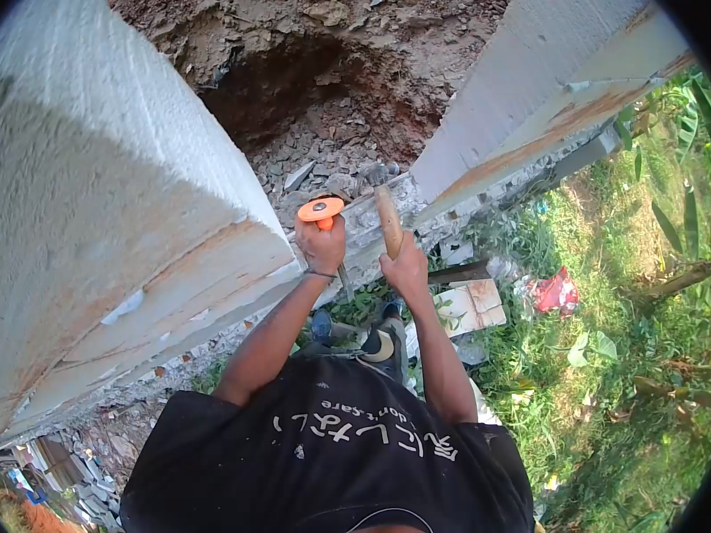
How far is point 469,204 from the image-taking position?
0.628m

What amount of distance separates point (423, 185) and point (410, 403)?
362 mm

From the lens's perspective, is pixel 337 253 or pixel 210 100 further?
pixel 210 100

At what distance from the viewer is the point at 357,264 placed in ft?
1.997

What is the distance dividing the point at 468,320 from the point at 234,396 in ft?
4.229

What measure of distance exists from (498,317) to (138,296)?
4.857 ft

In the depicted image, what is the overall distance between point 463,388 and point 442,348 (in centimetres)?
8.0

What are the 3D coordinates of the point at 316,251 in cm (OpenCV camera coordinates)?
(-6.4, -2.4, 44.6)

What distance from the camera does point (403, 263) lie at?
472 millimetres

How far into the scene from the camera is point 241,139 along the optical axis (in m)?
0.767

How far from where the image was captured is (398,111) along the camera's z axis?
65.1 cm

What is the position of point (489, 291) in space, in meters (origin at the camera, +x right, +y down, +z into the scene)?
(0.725, 0.130, 1.342)

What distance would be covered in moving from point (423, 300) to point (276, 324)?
0.796 ft

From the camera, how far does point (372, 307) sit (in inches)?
55.73

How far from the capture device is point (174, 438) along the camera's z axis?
0.173 meters

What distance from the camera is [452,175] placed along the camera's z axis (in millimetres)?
376

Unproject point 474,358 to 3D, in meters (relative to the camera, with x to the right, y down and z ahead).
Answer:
(0.648, 0.489, 1.319)

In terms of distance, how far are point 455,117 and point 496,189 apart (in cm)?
43.0

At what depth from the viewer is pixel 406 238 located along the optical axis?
19.19 inches
